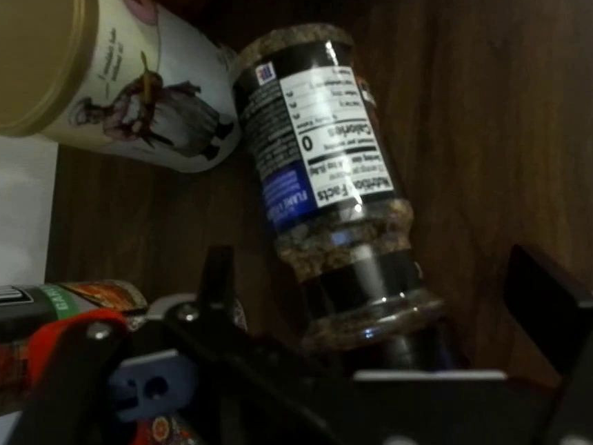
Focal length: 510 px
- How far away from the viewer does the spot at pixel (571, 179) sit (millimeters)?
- 180 mm
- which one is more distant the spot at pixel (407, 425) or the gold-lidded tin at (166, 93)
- the gold-lidded tin at (166, 93)
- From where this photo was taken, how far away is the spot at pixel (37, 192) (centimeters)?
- 40.2 cm
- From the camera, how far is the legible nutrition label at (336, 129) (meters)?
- 0.170 m
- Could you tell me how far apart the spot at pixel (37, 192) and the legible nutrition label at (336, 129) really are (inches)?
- 12.7 in
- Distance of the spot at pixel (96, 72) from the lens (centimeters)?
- 16.1 cm
